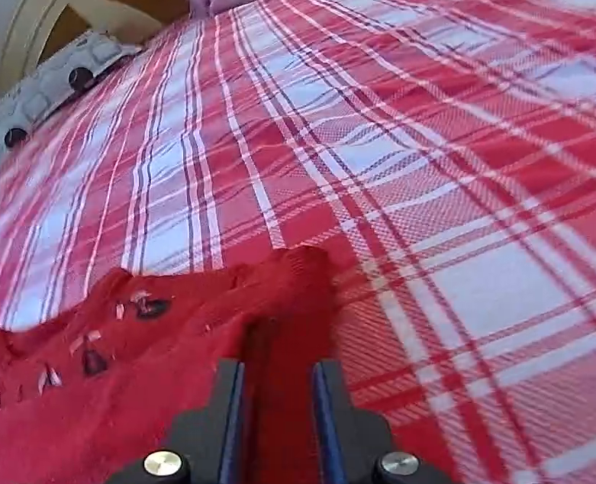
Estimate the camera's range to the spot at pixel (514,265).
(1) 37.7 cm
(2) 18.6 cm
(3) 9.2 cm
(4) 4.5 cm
2
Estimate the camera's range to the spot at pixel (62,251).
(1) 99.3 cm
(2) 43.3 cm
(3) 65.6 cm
2
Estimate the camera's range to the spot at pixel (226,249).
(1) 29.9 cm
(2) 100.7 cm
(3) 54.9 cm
1
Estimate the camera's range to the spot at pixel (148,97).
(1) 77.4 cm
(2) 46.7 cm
1
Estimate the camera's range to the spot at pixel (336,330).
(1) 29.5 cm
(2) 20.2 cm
2
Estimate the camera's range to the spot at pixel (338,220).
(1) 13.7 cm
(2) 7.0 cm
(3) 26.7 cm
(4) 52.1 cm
3
